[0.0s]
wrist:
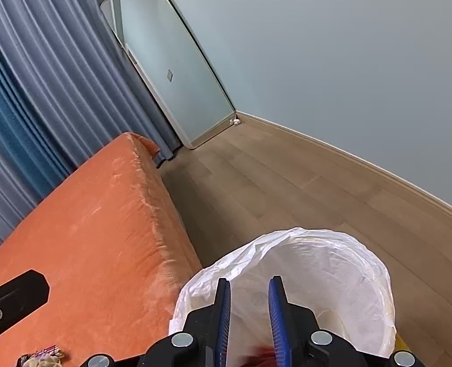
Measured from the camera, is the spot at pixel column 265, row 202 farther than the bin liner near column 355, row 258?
yes
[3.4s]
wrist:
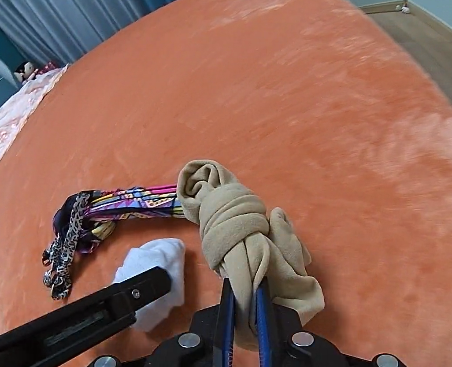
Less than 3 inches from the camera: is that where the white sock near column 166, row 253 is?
no
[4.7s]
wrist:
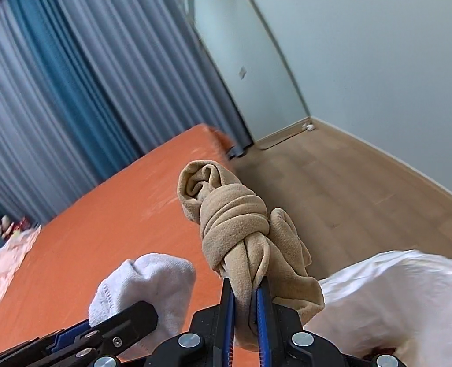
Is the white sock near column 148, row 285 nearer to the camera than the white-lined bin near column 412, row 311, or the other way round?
white sock
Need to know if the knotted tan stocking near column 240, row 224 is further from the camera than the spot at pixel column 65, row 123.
no
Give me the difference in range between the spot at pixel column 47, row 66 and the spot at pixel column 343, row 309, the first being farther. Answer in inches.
53.8
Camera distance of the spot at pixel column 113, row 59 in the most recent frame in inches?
70.0
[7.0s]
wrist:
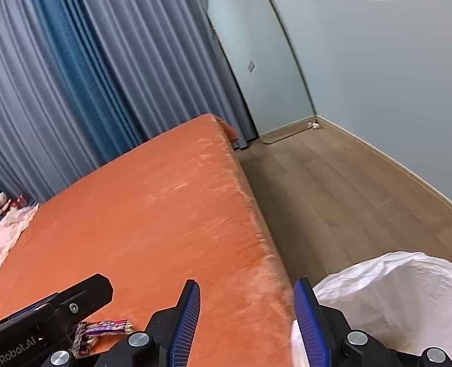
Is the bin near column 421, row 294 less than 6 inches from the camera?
no
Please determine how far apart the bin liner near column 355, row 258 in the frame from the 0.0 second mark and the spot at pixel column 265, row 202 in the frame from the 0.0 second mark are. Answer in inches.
38.8
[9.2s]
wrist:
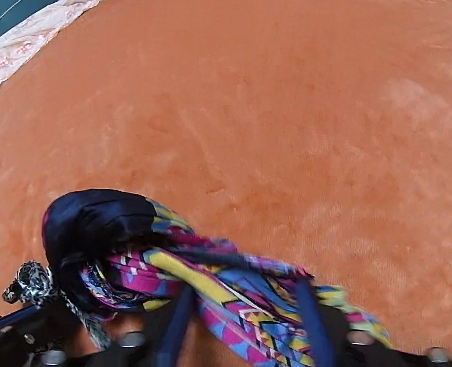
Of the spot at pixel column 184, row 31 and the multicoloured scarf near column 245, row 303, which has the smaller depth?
multicoloured scarf near column 245, row 303
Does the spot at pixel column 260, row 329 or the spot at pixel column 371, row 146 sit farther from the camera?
spot at pixel column 371, row 146
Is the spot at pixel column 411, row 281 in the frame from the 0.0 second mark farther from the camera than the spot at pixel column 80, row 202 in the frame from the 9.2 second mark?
yes
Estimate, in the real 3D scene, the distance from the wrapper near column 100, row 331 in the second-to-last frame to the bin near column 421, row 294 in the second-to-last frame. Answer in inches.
22.4
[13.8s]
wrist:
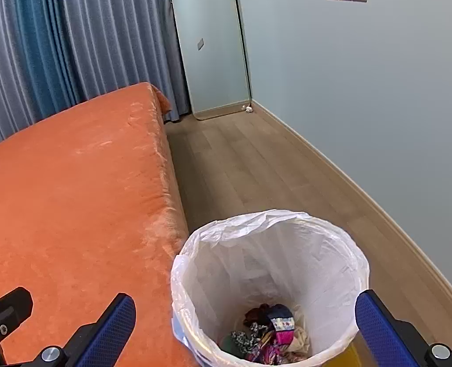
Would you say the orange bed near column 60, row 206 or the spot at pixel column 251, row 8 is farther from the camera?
spot at pixel column 251, row 8
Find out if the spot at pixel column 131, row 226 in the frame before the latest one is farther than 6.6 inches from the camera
no
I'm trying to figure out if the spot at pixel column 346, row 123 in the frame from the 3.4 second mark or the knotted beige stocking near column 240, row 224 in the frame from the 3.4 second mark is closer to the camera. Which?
knotted beige stocking near column 240, row 224 in the frame from the 3.4 second mark
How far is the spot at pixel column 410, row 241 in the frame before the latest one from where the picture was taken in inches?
4.2
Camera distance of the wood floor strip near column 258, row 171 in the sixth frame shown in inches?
58.0
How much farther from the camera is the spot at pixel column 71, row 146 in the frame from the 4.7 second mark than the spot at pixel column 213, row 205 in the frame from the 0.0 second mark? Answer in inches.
21.0
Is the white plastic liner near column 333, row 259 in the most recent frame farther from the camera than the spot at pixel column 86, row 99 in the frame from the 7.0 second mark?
no
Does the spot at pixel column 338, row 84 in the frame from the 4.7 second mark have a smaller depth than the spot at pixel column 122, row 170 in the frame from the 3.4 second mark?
no
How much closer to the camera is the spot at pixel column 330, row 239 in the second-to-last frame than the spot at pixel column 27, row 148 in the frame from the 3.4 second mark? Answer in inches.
24.4
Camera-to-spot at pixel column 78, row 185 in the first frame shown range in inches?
47.7
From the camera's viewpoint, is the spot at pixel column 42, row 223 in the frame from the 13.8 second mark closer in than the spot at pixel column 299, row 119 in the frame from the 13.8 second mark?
yes
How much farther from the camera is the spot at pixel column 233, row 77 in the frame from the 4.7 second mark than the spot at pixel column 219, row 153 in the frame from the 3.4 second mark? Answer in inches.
69.2
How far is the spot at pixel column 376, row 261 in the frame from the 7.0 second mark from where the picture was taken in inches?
12.8
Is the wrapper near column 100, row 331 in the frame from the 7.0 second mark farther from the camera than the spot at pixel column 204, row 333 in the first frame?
yes
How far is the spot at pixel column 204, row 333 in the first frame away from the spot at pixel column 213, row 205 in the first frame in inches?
53.4
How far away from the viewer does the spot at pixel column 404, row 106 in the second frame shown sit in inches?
8.3
